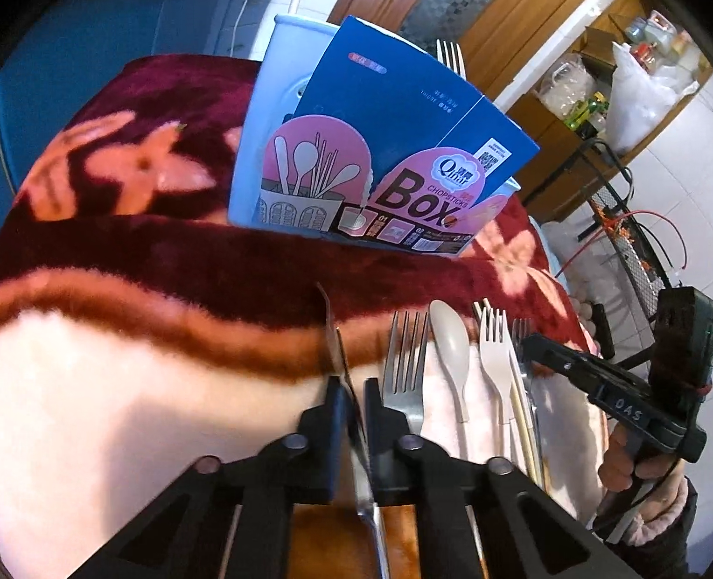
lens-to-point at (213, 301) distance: 5 inches
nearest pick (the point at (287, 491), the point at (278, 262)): the point at (287, 491)
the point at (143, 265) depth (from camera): 4 inches
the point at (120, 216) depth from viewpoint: 5 inches
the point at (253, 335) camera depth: 5 inches
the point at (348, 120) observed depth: 4 inches
